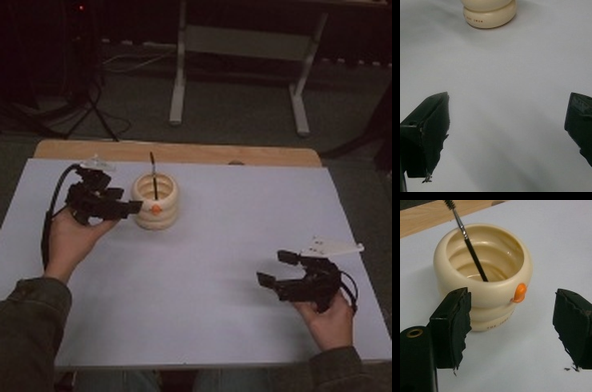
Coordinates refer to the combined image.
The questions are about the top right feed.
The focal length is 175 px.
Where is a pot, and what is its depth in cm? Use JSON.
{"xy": [489, 14], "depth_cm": 29.4}
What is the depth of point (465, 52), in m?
0.289
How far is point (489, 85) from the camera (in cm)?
23.7
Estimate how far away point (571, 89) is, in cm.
21.3
